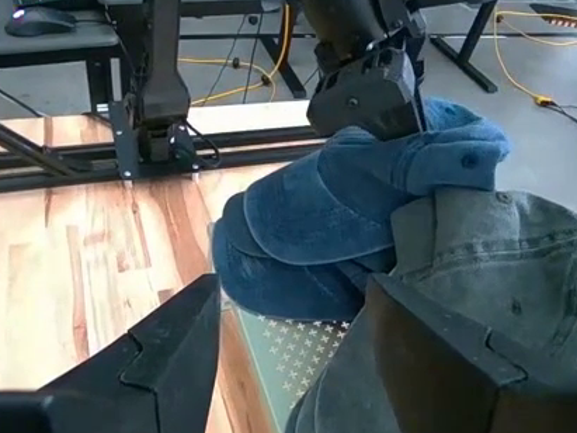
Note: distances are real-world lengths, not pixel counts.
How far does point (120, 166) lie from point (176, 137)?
10.0cm

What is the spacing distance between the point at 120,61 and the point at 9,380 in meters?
0.711

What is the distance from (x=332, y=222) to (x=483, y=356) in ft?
0.987

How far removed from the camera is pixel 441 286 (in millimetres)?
279

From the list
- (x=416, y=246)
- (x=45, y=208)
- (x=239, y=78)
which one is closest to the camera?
(x=416, y=246)

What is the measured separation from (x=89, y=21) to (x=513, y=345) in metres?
1.035

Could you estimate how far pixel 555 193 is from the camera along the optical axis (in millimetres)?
2341

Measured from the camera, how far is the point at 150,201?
0.682m

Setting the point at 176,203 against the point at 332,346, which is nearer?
the point at 332,346

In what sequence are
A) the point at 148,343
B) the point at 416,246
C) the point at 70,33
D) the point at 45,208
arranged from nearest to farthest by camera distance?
the point at 148,343, the point at 416,246, the point at 45,208, the point at 70,33

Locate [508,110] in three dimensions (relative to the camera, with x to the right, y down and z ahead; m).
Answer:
(1.336, -0.647, 2.859)

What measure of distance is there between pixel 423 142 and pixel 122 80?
847 millimetres

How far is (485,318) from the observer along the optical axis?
27.0cm

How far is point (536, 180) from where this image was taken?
7.858ft

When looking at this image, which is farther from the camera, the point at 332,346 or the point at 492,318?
the point at 332,346

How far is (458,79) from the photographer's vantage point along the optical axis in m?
3.063

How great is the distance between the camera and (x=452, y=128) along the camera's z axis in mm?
320

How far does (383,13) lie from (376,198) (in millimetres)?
134

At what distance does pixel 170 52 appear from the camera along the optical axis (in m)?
0.574

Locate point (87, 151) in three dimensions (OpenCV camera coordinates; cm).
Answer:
(-32.1, -10.4, 70.4)

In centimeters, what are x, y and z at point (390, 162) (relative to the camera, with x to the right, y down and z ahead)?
(7.4, -3.9, 33.7)

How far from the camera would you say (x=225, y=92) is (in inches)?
96.57

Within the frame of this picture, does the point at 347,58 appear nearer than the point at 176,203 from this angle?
Yes
